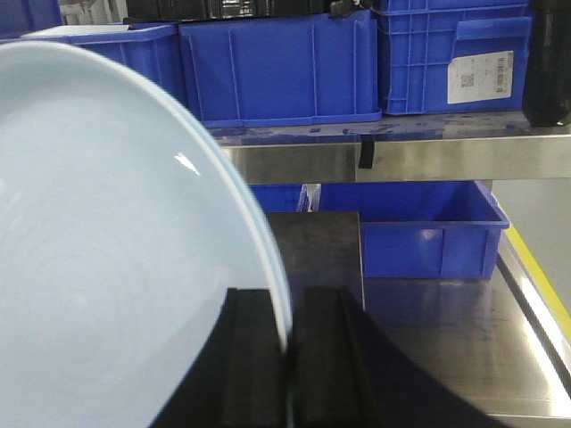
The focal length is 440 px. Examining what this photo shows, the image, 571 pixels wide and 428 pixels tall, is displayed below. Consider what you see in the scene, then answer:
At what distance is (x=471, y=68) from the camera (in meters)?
0.706

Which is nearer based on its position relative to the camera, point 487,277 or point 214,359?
point 214,359

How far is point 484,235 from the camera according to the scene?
3.475 feet

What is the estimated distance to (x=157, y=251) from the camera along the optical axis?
0.537ft

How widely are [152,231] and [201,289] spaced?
0.029m

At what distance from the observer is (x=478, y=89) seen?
716mm

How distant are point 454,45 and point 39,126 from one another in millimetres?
670

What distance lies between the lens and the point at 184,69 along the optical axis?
75.1 cm

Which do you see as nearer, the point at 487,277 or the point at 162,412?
the point at 162,412

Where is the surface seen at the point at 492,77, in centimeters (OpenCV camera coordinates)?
(32.6, -19.0, 70.6)

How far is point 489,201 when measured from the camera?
3.724 feet

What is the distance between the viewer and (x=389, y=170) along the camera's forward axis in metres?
0.592

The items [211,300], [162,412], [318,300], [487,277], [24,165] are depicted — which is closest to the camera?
[162,412]

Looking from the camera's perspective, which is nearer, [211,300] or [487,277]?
[211,300]

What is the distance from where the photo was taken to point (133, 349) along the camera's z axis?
0.168 metres

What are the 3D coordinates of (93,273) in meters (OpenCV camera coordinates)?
(-0.076, 0.030, 0.173)

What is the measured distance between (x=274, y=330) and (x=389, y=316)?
977mm

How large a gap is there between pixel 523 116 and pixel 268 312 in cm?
68.8

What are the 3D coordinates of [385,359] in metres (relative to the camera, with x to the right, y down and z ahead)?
(0.018, 0.030, 0.082)

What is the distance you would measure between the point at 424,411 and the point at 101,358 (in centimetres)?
14.5

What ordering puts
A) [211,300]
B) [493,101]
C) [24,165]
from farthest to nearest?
[493,101] > [24,165] > [211,300]

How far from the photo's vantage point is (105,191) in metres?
0.169

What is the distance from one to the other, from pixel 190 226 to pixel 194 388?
8.3cm
